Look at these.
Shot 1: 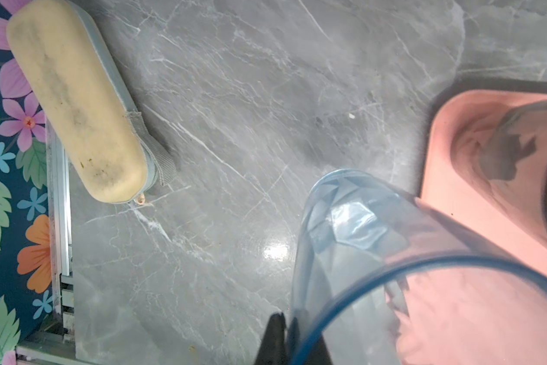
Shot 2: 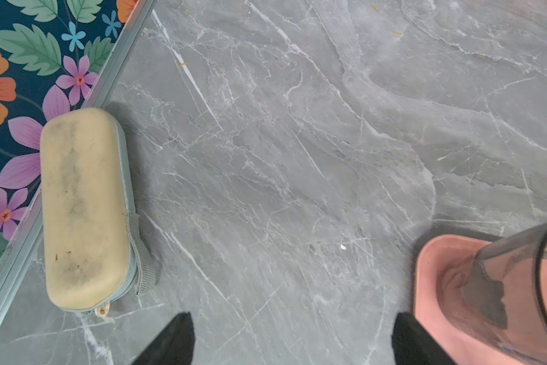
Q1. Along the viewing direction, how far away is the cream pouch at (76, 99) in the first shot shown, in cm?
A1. 25 centimetres

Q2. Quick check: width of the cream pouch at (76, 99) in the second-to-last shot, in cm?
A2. 7 centimetres

